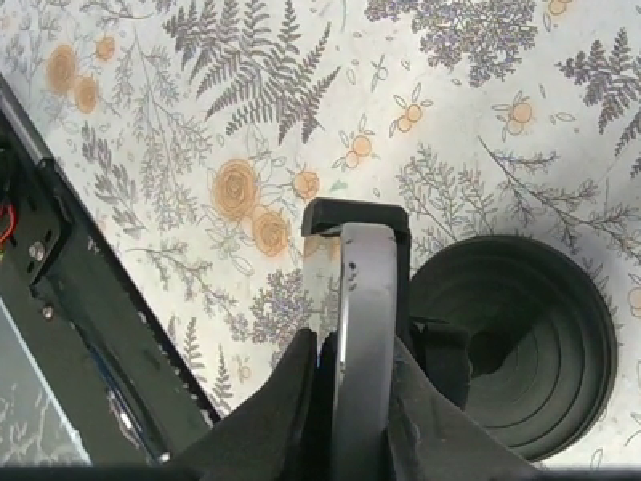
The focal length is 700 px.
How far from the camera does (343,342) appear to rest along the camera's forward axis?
9.4cm

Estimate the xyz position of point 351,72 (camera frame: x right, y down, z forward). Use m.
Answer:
(0.019, -0.096, 0.401)

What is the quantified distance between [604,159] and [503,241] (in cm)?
6.0

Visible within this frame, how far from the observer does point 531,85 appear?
0.338 meters

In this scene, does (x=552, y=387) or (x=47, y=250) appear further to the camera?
(x=47, y=250)

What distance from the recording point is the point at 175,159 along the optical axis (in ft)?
1.595

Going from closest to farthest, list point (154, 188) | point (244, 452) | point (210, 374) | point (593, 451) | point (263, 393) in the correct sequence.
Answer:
1. point (244, 452)
2. point (263, 393)
3. point (593, 451)
4. point (210, 374)
5. point (154, 188)

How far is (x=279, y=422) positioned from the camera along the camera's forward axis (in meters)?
0.092

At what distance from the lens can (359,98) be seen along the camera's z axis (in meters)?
0.397

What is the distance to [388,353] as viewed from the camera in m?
0.095

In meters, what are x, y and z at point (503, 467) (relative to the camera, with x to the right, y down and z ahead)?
(0.020, 0.025, 0.074)

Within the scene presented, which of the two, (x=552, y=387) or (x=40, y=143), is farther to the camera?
(x=40, y=143)

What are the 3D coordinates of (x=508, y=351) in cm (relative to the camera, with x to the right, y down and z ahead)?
(9.1, 5.4, 32.9)

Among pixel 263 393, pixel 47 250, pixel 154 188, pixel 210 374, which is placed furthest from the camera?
pixel 47 250

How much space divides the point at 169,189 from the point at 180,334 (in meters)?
0.100

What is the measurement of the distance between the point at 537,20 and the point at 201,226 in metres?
0.249

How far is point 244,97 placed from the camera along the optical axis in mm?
449

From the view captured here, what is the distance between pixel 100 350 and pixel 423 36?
33.0cm

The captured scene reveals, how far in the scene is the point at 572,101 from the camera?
1.067ft

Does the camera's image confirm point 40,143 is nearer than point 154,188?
No

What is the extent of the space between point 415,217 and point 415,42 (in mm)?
95

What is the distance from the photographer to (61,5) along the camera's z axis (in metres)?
0.568
